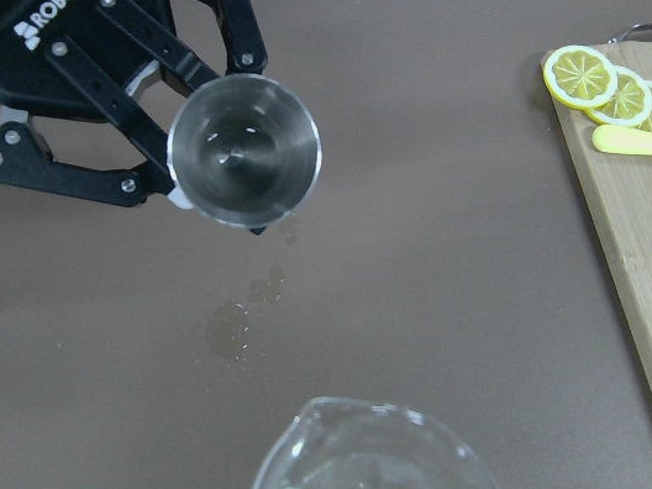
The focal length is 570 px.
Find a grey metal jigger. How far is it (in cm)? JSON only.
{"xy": [242, 141], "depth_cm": 20.3}
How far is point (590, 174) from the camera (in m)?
0.444
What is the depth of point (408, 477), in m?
0.364
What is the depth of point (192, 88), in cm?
22.2
